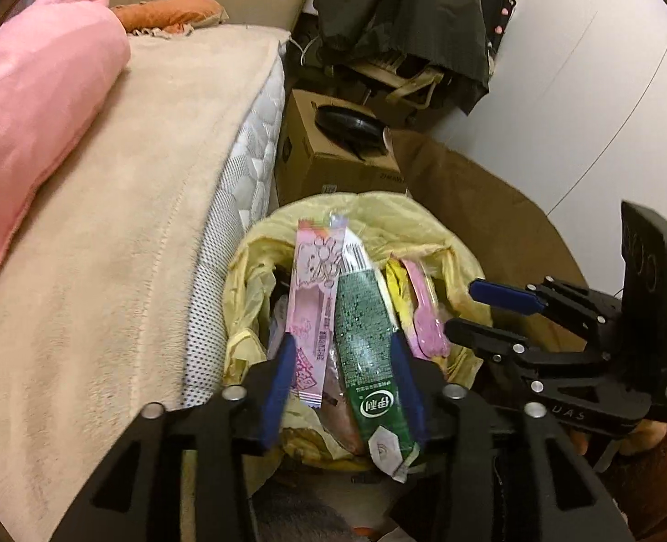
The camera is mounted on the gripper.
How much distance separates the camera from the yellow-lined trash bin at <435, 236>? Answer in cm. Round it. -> Its depth is about 24 centimeters.
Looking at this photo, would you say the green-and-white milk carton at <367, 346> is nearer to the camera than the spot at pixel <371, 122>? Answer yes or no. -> yes
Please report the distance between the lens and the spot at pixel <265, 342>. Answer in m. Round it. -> It's 0.16 meters away.
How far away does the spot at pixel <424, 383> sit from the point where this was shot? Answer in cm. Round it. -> It's 8 centimeters away.
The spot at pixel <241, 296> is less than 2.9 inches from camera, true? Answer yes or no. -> no
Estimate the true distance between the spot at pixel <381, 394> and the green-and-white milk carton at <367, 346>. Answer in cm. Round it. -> Approximately 3 centimeters.
